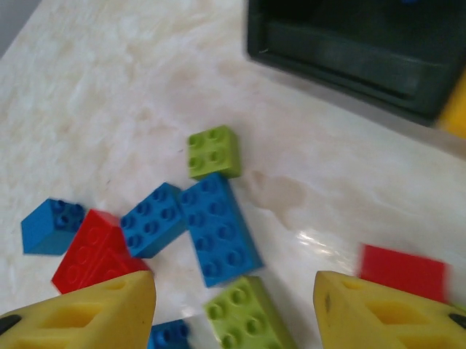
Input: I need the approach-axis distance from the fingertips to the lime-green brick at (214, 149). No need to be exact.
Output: approximately 4 in
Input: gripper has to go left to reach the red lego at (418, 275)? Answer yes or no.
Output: no
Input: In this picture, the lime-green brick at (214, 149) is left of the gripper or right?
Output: left
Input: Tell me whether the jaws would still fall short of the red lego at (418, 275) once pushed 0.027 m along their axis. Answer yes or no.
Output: no
